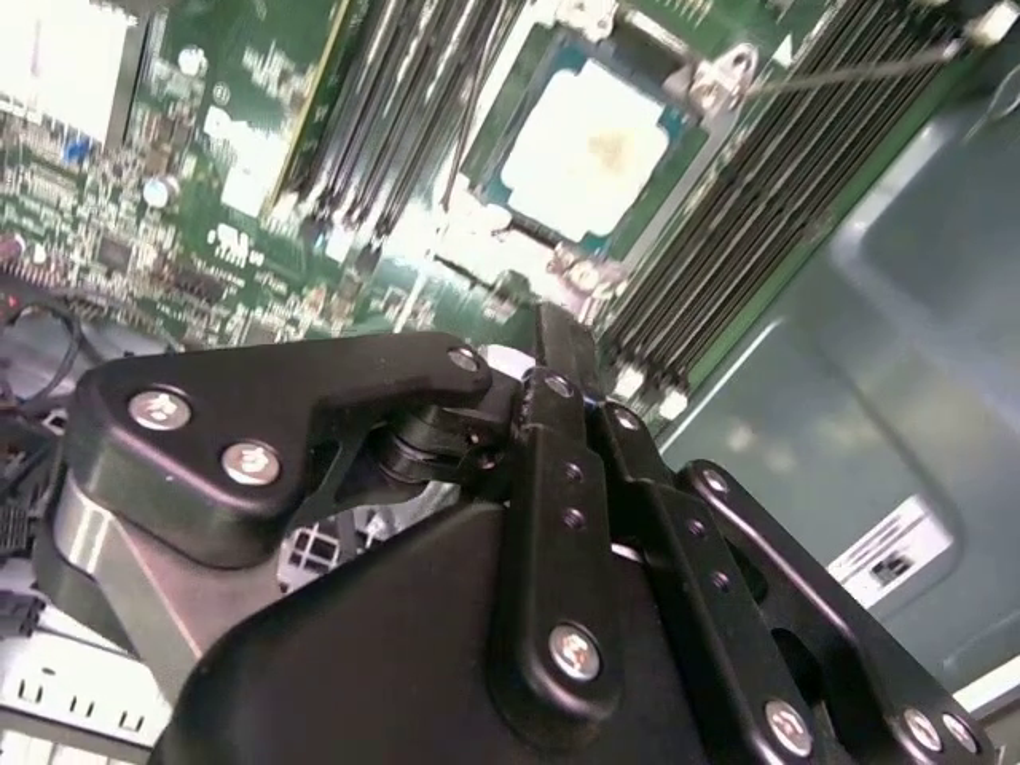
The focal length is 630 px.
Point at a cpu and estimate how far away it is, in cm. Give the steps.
Location: (587, 152)
Endpoints: (545, 224), (625, 83)
Apparent size = √((625 − 545)² + (224 − 83)²) = 162 px
Actual size ≈ 5.0 cm
Distance = focal length × actual size / apparent size = 630 × 5.0 / 162 = 19.4 cm
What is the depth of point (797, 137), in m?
0.206
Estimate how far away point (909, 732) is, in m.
0.080
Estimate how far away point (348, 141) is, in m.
0.207
